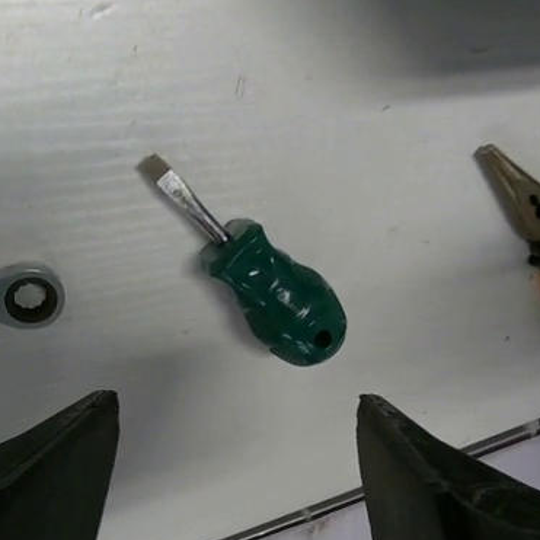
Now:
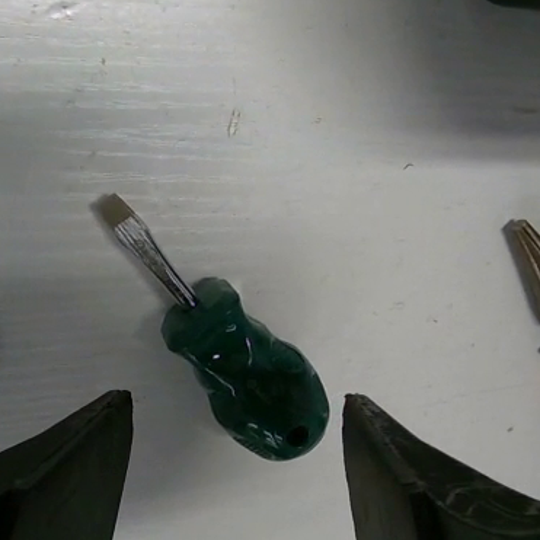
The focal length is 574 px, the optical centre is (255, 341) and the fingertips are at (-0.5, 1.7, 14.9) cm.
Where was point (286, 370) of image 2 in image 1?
[307, 284]
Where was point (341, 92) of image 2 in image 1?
[323, 52]
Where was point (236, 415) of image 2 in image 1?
[270, 328]
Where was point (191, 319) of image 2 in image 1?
[225, 250]
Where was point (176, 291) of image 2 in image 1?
[211, 230]
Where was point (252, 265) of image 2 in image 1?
[270, 203]
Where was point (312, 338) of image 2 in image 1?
[325, 262]
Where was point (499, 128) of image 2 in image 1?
[458, 68]
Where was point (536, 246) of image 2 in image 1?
[504, 166]
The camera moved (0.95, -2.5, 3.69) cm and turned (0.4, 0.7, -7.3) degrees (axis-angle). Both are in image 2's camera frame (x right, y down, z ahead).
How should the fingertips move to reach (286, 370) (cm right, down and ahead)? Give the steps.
In image 1: (307, 284)
Lens distortion: small
Without the rotation = (307, 284) rotated by (-0.4, -0.7, 7.3) degrees = (306, 295)
Disparity in y = 295 − 370 = -75 px
Pixels from centre = 295 − 341 = -46 px
Depth = (focal length × move down − pixels from centre × move ahead) / disparity = (574 × (-2.5) − (-46) × 3.69) / (-75) = (-1435 − (-169.74)) / (-75) = -1265.26 / (-75) = 16.9 cm
Right of the camera = (x − centre x) × depth / focal length = (286 − 255) × 16.9 / 574 = 0.9 cm
Down from the camera = (y − centre y) × depth / focal length = (370 − 341) × 16.9 / 574 = 0.9 cm
From the fingertips = (right, down, depth) − fingertips = (0.9, 0.9, 16.9) − (-0.5, 1.7, 14.9) = (1.4, -0.8, 2.0) cm
Between the fingers? no
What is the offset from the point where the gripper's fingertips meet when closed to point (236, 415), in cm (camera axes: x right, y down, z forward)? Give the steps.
In image 1: (270, 328)
Lens distortion: small
Without the rotation = (270, 328) rotated by (-0.4, -0.7, 7.3) degrees = (264, 334)
Disparity in y = 334 − 415 = -81 px
Pixels from centre = 334 − 341 = -7 px
Depth = (focal length × move down − pixels from centre × move ahead) / disparity = (574 × (-2.5) − (-7) × 3.69) / (-81) = (-1435 − (-25.83)) / (-81) = -1409.17 / (-81) = 17.4 cm
Right of the camera = (x − centre x) × depth / focal length = (236 − 255) × 17.4 / 574 = -0.6 cm
Down from the camera = (y − centre y) × depth / focal length = (415 − 341) × 17.4 / 574 = 2.2 cm
From the fingertips = (right, down, depth) − fingertips = (-0.6, 2.2, 17.4) − (-0.5, 1.7, 14.9) = (-0.1, 0.5, 2.5) cm
Between the fingers? no
